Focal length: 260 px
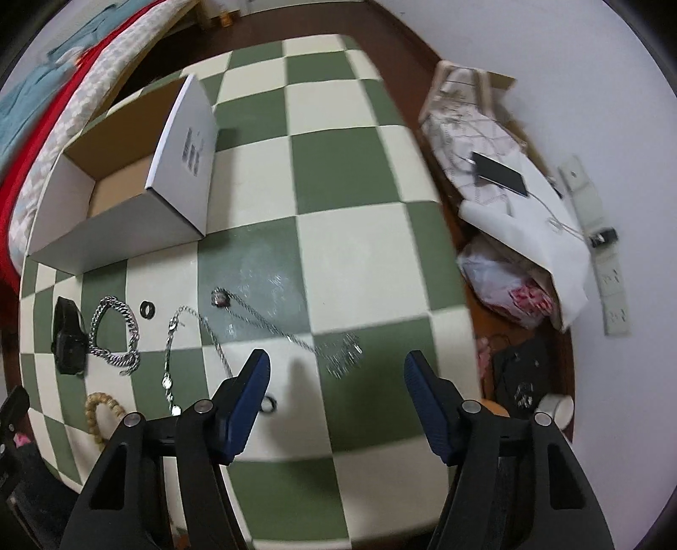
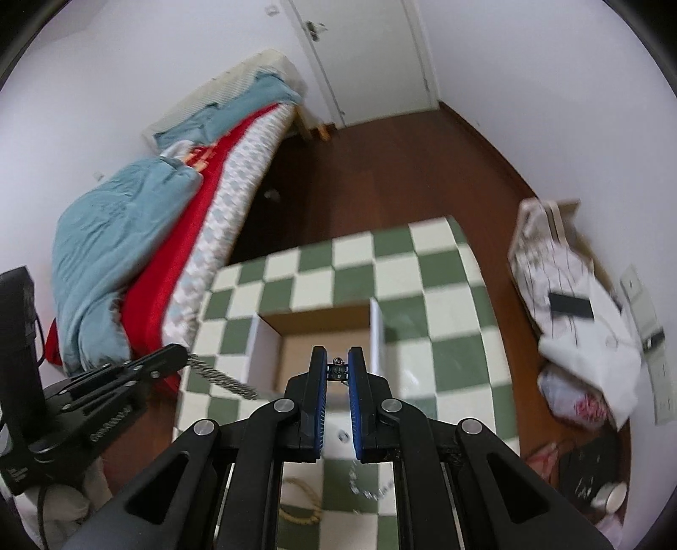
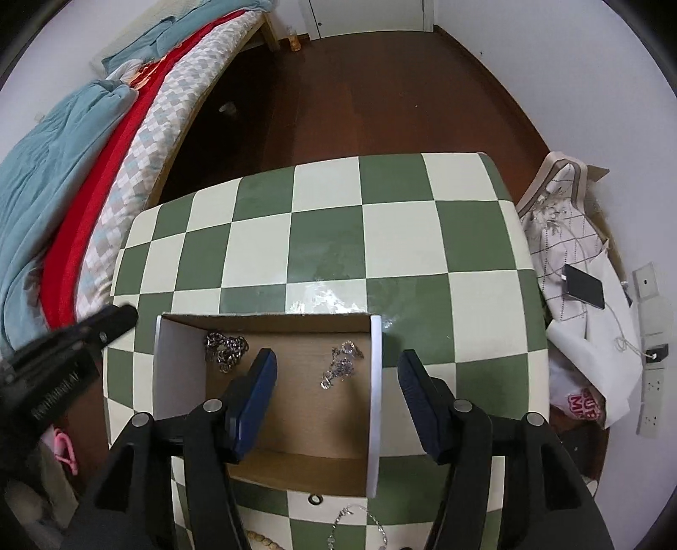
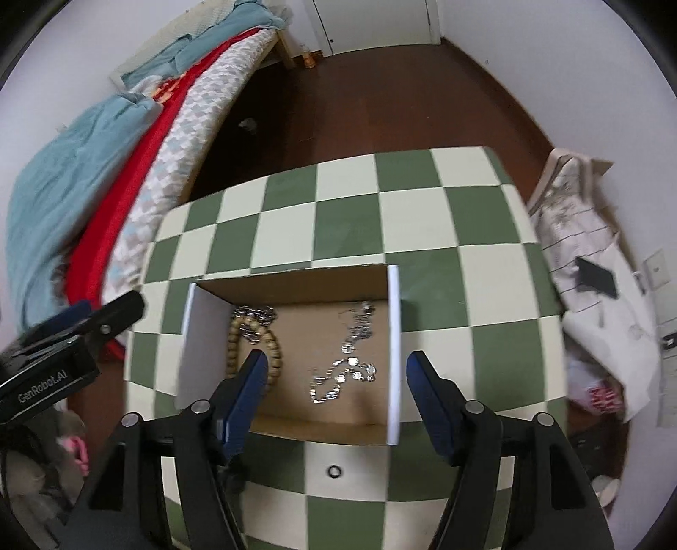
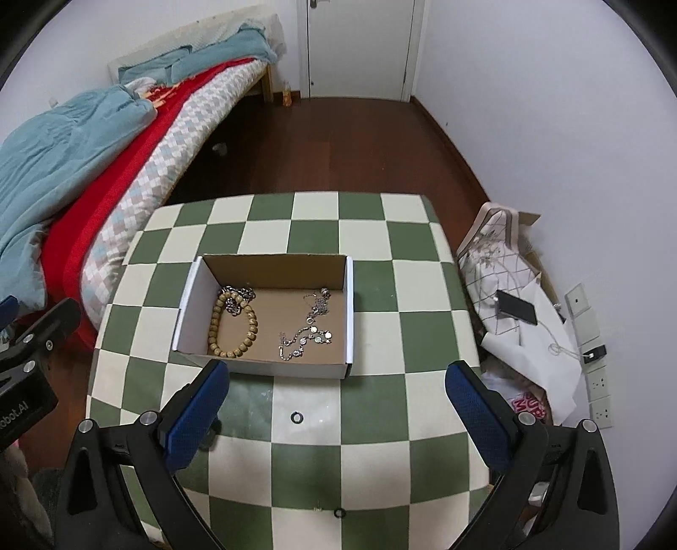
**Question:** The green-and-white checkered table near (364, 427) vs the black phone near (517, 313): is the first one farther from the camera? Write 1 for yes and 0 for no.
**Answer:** 0

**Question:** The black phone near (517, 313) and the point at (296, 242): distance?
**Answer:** About 58.6 cm.

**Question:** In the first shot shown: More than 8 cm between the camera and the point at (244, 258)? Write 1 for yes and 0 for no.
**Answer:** 1

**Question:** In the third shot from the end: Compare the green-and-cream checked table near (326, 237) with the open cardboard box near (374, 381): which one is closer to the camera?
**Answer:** The open cardboard box.

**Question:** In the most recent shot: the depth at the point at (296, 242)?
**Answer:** About 37.2 cm.

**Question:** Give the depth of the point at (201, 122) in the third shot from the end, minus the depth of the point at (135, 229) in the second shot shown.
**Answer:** 41.6 cm.

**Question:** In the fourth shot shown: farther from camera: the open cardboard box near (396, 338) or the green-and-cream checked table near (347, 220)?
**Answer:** The green-and-cream checked table.

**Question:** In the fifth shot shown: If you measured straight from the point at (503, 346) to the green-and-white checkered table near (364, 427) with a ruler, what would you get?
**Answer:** About 46.1 cm.

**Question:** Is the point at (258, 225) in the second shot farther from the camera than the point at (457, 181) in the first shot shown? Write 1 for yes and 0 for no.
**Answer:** 1

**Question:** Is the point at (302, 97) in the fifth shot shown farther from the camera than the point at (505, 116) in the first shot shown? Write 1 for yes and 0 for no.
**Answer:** 1

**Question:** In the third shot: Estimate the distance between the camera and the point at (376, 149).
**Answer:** About 80.2 cm.

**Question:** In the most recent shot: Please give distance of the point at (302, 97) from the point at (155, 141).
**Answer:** About 168.2 cm.

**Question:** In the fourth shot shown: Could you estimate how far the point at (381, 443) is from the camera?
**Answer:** About 13.3 cm.

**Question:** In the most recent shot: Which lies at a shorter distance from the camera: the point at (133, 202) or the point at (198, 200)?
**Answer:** The point at (133, 202).

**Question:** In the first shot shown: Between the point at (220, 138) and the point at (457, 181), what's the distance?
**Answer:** About 48.6 cm.

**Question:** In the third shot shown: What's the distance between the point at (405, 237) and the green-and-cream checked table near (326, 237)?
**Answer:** About 7.5 cm.

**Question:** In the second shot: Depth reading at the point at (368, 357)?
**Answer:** About 35.3 cm.

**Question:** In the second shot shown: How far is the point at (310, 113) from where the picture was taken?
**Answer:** About 182.0 cm.

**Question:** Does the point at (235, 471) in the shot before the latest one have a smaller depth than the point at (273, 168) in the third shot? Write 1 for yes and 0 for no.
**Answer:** 1

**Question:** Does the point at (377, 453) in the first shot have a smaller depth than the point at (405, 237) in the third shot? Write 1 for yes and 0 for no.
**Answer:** 1

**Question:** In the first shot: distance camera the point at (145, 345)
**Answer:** About 15.0 cm.

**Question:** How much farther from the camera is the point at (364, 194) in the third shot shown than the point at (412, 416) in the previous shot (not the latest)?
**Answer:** 6.3 cm.

